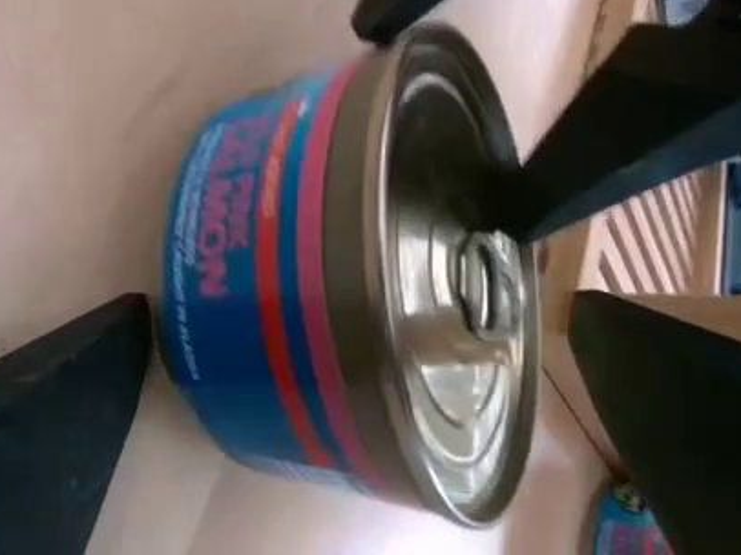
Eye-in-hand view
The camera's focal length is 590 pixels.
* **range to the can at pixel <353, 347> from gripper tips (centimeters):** 2.6
